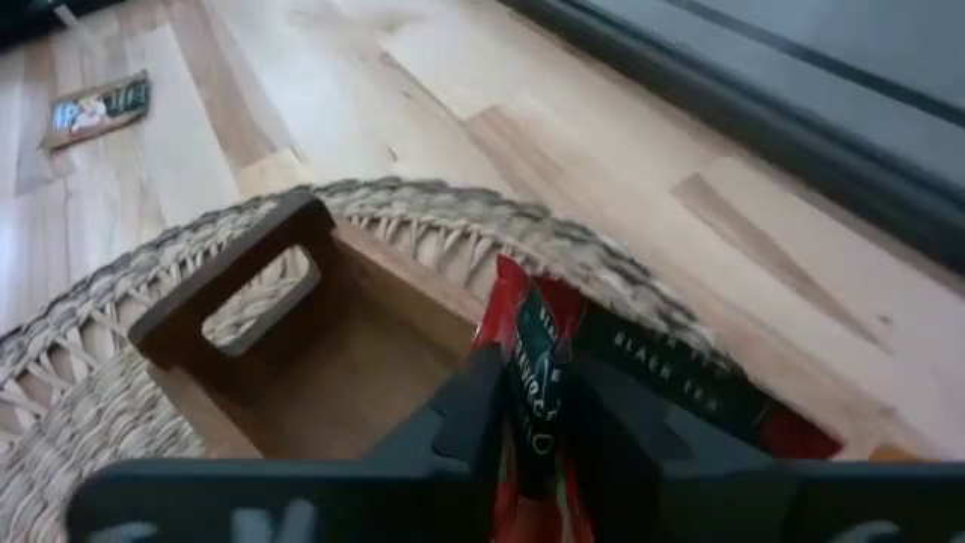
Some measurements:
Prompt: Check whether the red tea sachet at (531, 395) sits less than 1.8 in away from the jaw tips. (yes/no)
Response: Yes.

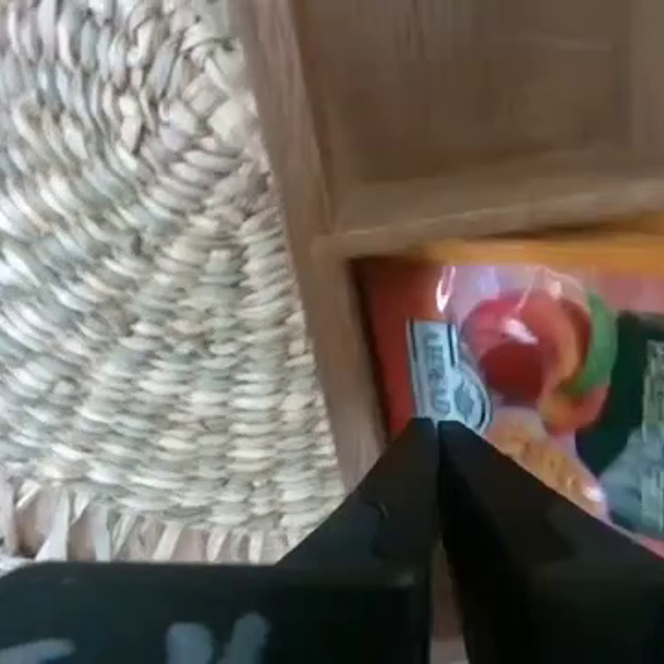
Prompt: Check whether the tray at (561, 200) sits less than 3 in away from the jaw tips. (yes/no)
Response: Yes.

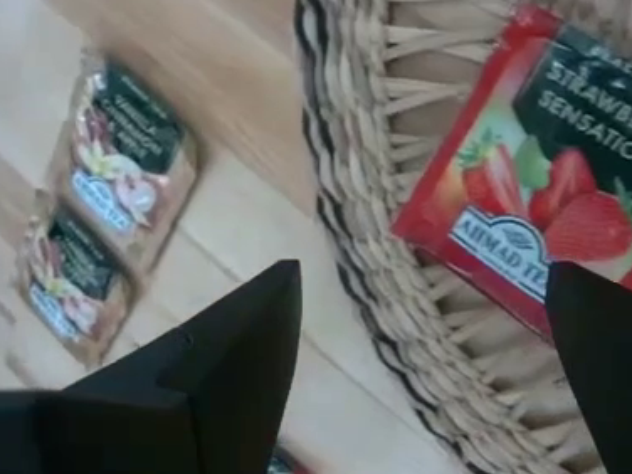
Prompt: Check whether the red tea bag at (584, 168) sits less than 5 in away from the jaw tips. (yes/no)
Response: Yes.

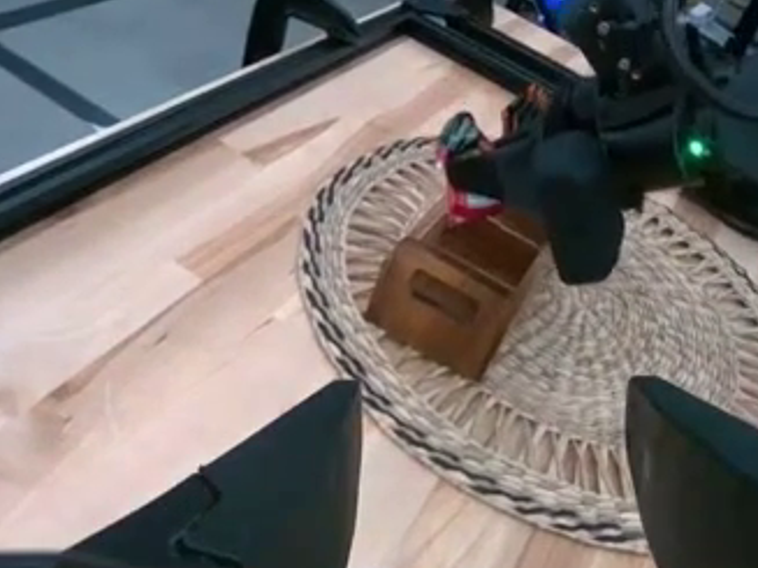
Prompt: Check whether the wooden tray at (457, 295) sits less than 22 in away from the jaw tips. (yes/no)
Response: Yes.

